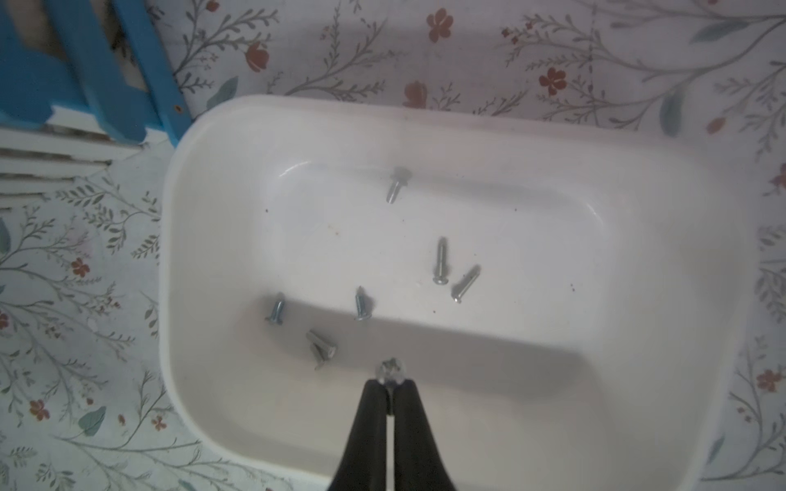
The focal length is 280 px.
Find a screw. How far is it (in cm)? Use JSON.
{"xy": [462, 287], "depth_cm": 17.9}
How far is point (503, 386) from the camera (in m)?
0.18
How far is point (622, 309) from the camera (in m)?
0.16
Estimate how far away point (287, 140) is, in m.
0.15
